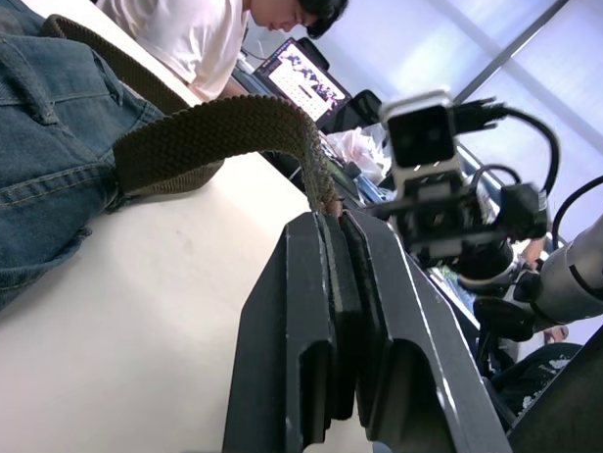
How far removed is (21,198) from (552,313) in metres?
0.41

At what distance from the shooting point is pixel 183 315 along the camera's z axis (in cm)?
24.8

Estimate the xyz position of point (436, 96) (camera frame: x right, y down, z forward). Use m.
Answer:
(0.087, -0.084, 0.249)

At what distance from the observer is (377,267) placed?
0.07m

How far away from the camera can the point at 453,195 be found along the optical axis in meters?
0.24

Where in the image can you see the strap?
(216, 136)

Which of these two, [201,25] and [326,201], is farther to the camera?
[201,25]

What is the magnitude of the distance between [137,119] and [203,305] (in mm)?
193

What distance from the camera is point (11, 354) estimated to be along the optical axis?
158mm

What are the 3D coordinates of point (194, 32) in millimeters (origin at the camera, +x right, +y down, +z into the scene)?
(-248, -447, 883)

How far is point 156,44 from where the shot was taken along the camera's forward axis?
2.896ft

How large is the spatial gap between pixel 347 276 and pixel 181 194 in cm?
31.5

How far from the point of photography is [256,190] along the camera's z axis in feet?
1.65

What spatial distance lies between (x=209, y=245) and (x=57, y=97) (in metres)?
0.15

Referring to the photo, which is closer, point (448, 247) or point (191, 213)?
point (448, 247)

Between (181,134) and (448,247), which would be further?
(448,247)

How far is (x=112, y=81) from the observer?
13.46 inches

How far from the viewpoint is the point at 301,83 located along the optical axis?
5.570 feet
